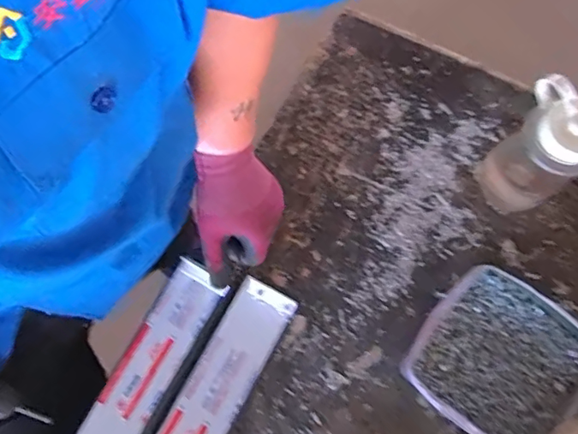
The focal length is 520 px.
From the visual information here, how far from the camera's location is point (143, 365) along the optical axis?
65.2cm

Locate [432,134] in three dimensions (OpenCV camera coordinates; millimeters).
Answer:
(208, -119, 745)

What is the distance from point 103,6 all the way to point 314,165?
0.512 metres

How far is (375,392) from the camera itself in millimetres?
668

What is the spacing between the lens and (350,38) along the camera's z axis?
0.789 m

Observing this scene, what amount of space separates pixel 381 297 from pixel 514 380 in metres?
0.193

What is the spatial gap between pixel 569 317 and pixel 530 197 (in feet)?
0.519

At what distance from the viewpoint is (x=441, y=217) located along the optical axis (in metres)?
0.722

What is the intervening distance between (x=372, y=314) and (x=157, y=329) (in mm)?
280

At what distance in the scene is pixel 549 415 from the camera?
2.102ft

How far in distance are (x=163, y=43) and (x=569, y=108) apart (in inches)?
17.14

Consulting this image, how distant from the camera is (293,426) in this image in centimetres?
66.0

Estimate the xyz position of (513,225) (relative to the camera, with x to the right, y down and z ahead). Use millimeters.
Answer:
(311, 12, 715)

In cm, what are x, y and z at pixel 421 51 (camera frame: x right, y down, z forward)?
(20.2, -25.1, 78.1)

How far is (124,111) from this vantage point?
310 millimetres

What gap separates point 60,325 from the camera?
0.775 meters

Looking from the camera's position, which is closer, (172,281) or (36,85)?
(36,85)

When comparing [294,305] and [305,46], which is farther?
[305,46]

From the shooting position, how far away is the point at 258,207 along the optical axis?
0.604m

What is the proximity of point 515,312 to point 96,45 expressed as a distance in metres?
0.605

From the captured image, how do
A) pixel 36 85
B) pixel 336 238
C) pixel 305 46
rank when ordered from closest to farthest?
1. pixel 36 85
2. pixel 336 238
3. pixel 305 46

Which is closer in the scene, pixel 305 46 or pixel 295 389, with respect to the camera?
pixel 295 389

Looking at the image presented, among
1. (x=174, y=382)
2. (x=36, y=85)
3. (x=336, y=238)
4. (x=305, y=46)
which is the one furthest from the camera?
(x=305, y=46)
